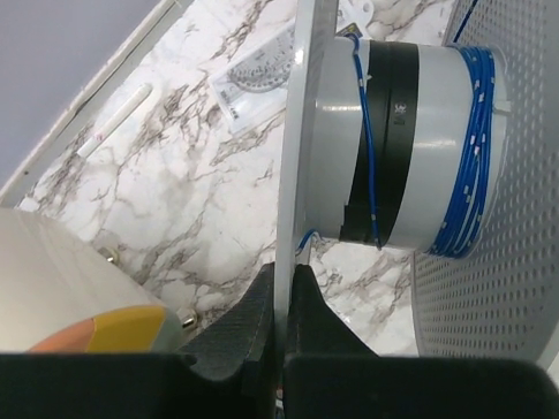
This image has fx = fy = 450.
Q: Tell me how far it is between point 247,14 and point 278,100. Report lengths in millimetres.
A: 111mm
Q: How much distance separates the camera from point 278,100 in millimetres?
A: 484mm
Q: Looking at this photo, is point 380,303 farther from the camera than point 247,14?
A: no
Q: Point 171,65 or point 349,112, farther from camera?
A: point 171,65
